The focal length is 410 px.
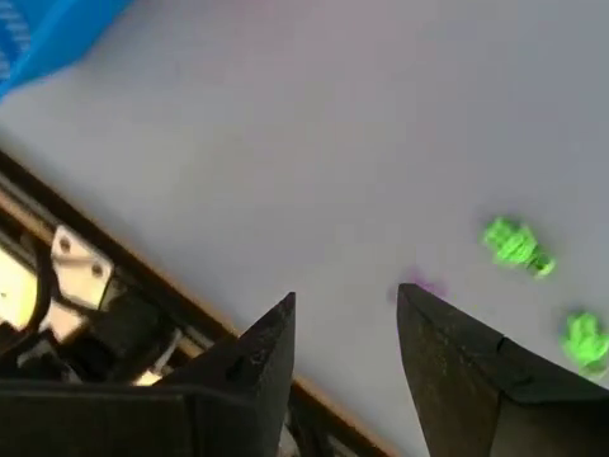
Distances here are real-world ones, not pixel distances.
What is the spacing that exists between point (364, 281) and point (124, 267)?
17.3 centimetres

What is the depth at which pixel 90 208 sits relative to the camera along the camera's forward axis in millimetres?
302

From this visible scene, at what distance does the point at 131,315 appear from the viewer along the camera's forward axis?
268mm

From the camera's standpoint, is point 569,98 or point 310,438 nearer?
point 569,98

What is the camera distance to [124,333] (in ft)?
0.84

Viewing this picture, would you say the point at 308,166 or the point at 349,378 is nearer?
the point at 308,166

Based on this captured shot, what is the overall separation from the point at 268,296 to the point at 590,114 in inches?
8.00

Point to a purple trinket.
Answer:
(438, 287)

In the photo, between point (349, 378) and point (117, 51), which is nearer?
point (117, 51)

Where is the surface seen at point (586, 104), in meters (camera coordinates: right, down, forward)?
(0.122, -0.053, 0.178)

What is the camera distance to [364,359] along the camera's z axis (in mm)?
274

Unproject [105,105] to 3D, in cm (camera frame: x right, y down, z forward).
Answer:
(-12.8, -7.9, 26.1)

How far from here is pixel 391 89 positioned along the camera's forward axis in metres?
0.20

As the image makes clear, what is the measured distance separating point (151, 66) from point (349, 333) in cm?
20.4

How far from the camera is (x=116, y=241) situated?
0.998 feet

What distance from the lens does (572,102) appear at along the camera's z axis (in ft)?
0.59

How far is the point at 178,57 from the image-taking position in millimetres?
231

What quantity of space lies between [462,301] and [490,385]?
0.18 meters
